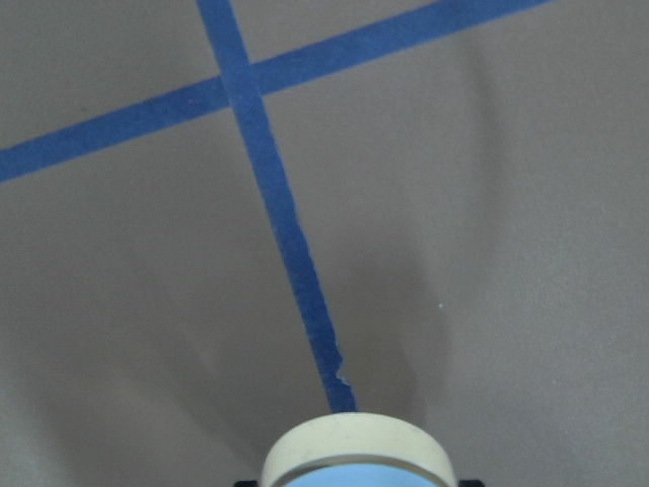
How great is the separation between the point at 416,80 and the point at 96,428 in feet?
0.570

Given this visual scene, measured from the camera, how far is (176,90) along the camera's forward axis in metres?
0.151

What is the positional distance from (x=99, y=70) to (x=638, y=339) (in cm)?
20.0

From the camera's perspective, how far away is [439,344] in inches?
6.42

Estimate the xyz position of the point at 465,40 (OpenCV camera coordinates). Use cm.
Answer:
(4.2, -6.2, 14.1)

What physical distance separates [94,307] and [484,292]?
137 millimetres

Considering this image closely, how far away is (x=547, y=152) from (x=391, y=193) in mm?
49

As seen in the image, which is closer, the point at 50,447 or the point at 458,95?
the point at 458,95

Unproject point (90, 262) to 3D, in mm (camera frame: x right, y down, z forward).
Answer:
(-82, 6, 165)

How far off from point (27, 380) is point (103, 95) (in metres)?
0.111

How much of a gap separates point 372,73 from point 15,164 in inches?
4.79

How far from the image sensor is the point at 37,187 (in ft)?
0.520

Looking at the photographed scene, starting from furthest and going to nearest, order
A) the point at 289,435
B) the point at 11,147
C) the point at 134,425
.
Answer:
1. the point at 134,425
2. the point at 11,147
3. the point at 289,435

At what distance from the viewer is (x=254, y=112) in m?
0.152

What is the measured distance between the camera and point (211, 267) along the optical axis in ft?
0.529

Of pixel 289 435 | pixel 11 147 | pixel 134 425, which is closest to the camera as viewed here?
pixel 289 435

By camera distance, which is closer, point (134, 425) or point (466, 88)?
point (466, 88)

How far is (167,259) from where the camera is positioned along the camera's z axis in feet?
0.531

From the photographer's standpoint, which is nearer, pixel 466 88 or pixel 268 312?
pixel 466 88

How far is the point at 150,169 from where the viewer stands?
0.155 m

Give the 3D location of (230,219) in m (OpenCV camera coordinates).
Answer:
(-0.031, -0.009, 0.157)

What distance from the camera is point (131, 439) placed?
0.184m

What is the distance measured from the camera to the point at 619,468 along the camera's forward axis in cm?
17.0
